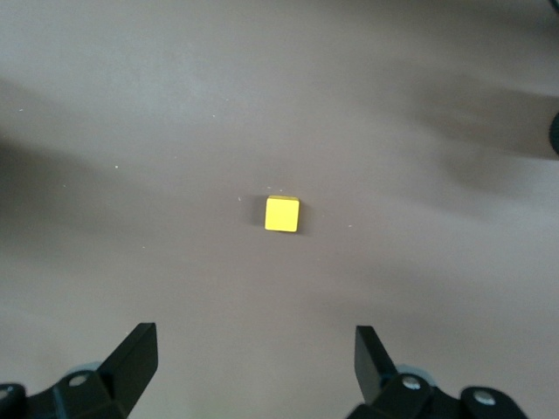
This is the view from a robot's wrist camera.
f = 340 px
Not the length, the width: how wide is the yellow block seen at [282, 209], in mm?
approx. 51 millimetres
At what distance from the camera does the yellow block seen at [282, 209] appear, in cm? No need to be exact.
approx. 53 centimetres
